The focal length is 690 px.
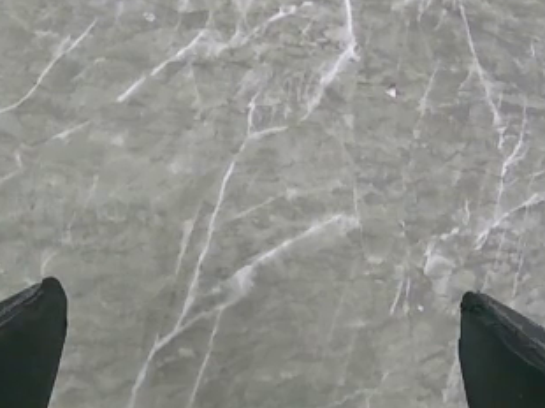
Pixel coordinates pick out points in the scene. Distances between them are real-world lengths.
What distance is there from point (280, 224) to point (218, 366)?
0.097 meters

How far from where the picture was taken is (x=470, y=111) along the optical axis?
52.0 centimetres

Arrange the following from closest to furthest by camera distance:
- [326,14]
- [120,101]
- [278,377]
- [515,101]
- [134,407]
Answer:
[134,407] → [278,377] → [120,101] → [326,14] → [515,101]

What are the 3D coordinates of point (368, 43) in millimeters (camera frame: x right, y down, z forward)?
(71, -118, 507)

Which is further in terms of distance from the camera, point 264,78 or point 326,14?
point 326,14

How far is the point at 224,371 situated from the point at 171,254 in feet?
0.240

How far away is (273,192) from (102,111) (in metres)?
0.114

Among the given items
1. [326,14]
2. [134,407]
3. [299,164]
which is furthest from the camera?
[326,14]

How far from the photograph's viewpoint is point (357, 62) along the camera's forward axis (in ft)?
1.630

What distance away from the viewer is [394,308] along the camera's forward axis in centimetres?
43.5

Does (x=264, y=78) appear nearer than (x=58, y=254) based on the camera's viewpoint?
No

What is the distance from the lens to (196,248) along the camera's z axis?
40.2cm

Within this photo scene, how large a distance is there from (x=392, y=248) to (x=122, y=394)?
0.196 metres

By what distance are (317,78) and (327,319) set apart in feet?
0.553

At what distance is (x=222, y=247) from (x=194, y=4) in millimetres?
169

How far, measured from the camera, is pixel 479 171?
0.502m

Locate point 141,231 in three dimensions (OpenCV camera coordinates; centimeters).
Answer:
(-7.4, 1.6, 39.4)

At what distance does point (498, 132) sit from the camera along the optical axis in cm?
52.3

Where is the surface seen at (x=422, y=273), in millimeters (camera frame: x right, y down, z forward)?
(100, 46, 453)

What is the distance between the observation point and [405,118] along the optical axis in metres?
0.494

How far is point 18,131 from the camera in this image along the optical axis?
0.389 meters

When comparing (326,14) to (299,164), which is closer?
(299,164)

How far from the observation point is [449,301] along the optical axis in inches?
17.82
